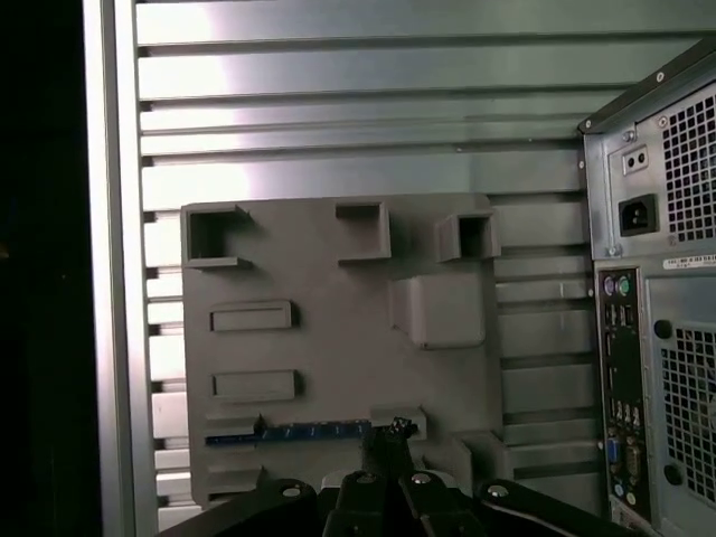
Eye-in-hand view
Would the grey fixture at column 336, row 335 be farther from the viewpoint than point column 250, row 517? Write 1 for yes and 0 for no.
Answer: 1
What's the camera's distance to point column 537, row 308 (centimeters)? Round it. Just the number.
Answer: 32
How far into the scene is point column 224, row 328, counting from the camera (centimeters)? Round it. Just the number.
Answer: 29
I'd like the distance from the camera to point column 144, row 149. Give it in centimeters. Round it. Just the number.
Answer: 31
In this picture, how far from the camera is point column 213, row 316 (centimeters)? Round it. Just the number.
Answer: 29
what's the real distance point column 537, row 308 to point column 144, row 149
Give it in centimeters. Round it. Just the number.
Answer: 30
